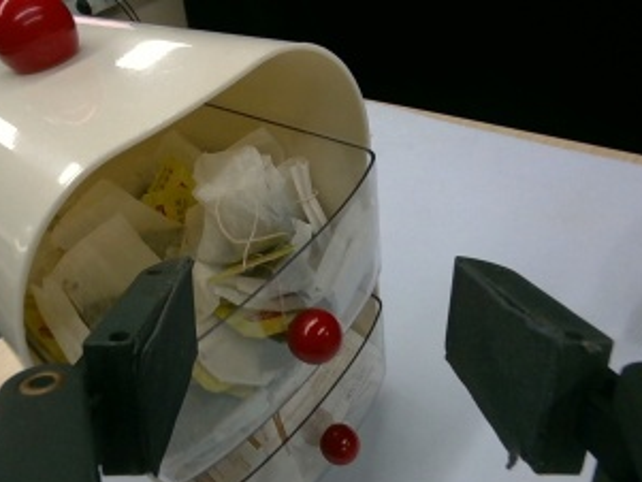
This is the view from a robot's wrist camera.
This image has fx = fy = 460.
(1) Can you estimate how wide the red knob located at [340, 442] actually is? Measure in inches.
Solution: 0.6 in.
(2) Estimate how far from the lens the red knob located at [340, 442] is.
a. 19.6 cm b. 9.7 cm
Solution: a
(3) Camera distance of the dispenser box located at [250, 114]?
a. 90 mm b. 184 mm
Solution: b
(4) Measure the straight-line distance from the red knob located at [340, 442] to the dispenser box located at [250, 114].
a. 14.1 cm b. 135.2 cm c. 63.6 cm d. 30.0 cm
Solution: a
